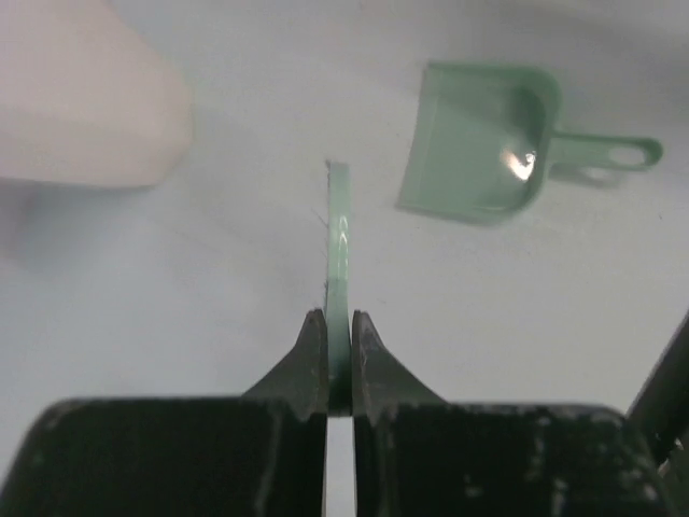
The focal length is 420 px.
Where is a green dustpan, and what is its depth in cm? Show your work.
Pixel: (487, 145)
Edges: (417, 130), (646, 168)
Size in the image = √((646 - 417)² + (168 - 130)²) = 232 px
Physical size ≈ 20.2 cm
Depth = focal length × physical size / size in the image = 420 × 20.2 / 232 = 36.6 cm
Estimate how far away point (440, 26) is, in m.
0.41
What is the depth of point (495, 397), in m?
0.39
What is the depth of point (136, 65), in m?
0.37
